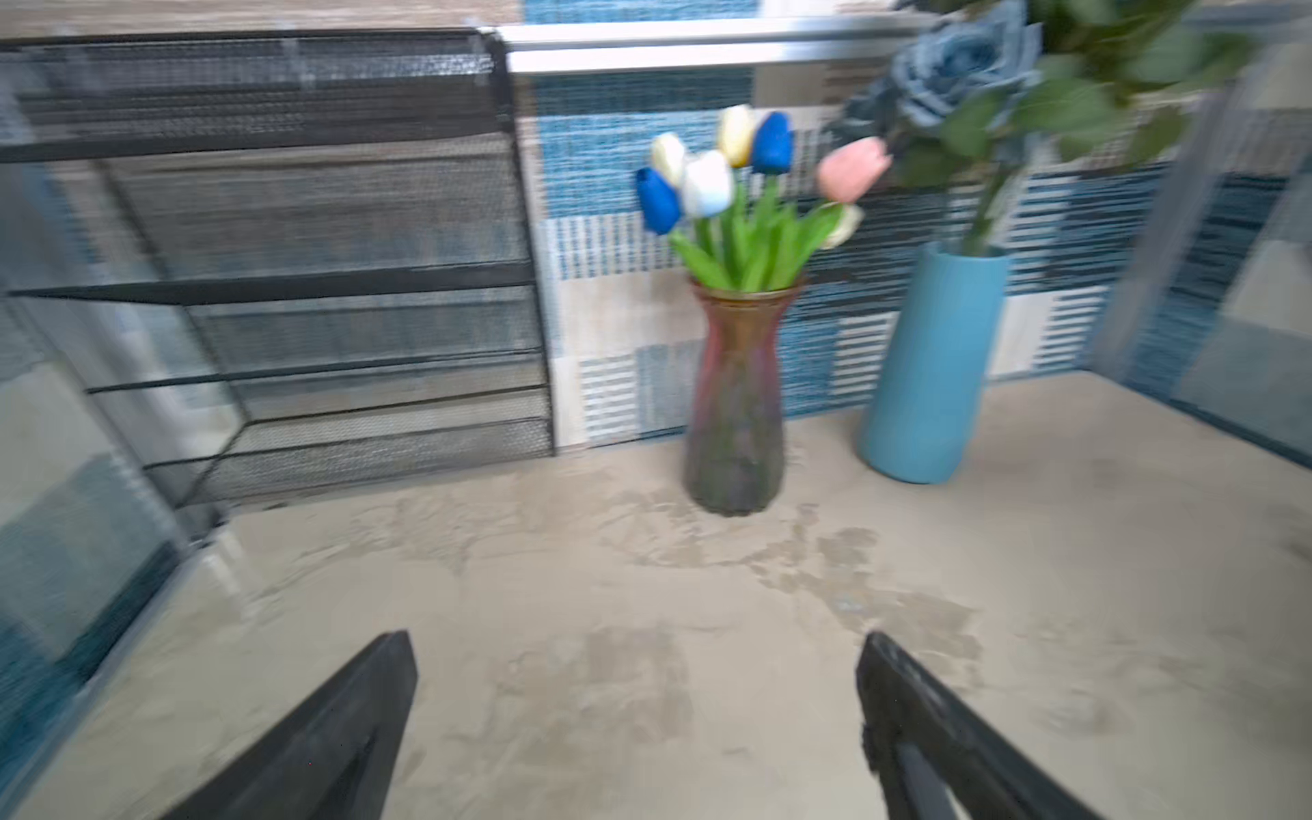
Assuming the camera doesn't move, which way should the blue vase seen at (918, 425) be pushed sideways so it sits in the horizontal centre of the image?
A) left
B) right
A
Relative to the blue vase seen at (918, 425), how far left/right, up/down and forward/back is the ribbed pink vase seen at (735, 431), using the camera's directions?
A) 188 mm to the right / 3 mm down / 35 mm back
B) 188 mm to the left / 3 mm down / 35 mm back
B
